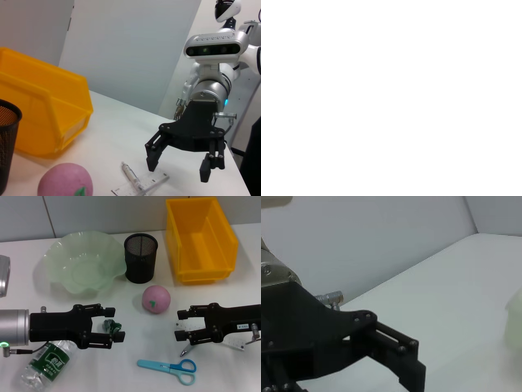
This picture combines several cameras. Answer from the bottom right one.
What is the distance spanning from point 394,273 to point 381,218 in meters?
0.10

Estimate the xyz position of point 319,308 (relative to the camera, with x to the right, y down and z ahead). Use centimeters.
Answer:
(-4.8, 1.0, 33.1)

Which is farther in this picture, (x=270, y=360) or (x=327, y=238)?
(x=327, y=238)

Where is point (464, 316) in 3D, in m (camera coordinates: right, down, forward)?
(0.091, 0.028, 0.629)

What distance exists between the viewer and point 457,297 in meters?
0.69

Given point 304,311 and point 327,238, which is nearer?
point 304,311

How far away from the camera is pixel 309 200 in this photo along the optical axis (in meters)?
0.84

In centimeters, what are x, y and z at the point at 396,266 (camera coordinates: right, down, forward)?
(0.9, -5.0, 91.3)

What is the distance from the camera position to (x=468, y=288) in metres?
0.70

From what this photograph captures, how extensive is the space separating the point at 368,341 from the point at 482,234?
2.040 feet

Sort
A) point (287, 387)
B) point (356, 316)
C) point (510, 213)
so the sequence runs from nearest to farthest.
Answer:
point (287, 387), point (356, 316), point (510, 213)

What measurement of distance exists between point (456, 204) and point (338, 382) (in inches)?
17.66

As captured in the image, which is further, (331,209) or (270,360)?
(331,209)

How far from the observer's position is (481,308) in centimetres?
62.8

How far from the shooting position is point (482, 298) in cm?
65.5

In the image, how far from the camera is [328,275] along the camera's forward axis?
2.901 ft

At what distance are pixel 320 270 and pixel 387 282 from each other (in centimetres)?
12.1

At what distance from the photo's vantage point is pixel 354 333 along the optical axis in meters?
0.31

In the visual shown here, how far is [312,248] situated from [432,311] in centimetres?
28.4

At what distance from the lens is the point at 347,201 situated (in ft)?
2.83

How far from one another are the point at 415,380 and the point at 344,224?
603mm

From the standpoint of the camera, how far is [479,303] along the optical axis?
646 mm

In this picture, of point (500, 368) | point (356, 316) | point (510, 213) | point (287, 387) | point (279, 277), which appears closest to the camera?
point (287, 387)
